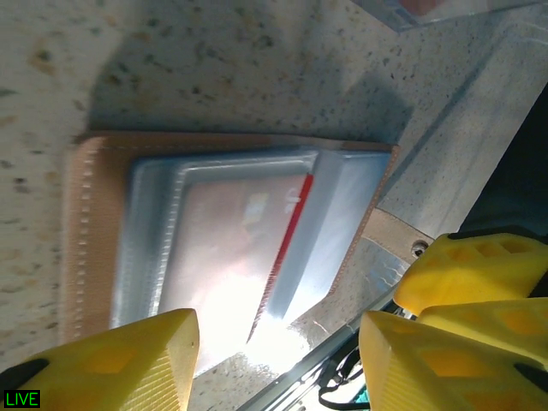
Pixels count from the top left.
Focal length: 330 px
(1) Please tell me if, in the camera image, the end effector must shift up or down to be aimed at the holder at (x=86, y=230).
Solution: up
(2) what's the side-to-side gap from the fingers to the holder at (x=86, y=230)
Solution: left 1.8 inches
